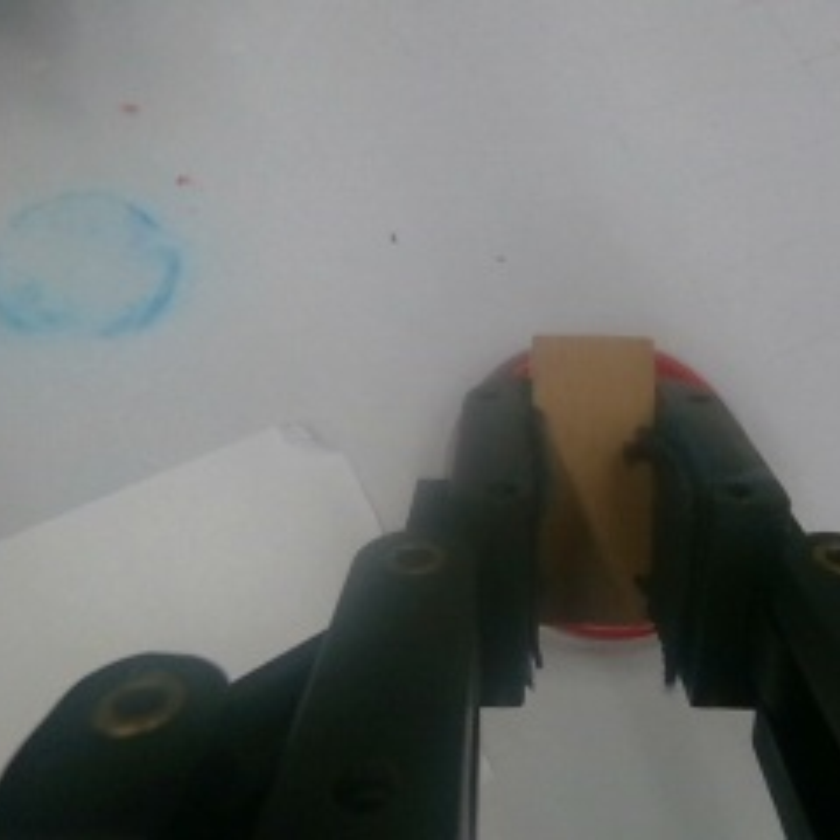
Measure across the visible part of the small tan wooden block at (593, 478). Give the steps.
True size ≈ 3.5 cm
Opposite edges: (593, 337), (593, 621)
Size in the image = 621 - 337 = 284 px
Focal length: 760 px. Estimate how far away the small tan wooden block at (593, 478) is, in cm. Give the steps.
Distance from the camera = focal length × true size / size in the image = 760 × 3.5 / 284 = 9.4 cm
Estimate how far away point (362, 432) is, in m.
0.20
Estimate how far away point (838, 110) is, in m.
0.26
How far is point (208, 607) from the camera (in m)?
0.18
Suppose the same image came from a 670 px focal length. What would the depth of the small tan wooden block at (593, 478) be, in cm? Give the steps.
Distance from the camera = focal length × true size / size in the image = 670 × 3.5 / 284 = 8.3 cm
